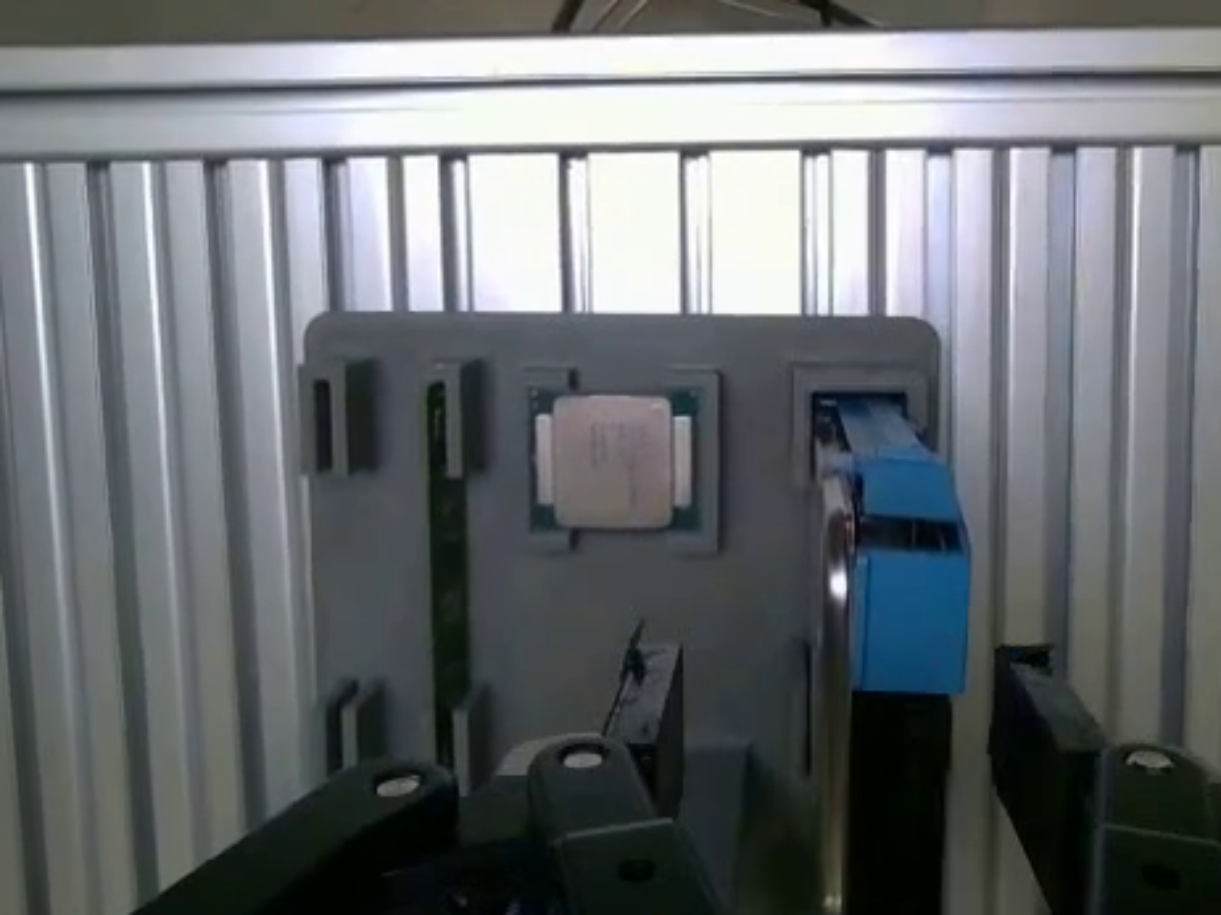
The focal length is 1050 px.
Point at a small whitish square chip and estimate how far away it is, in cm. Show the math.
Location: (613, 444)
Edges: (611, 396), (611, 528)
Size in the image = 528 - 396 = 132 px
True size ≈ 4.1 cm
Depth = focal length · true size / size in the image = 1050 · 4.1 / 132 = 32.6 cm
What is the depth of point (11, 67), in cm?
33.7
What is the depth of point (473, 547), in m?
0.340
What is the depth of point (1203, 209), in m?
0.336
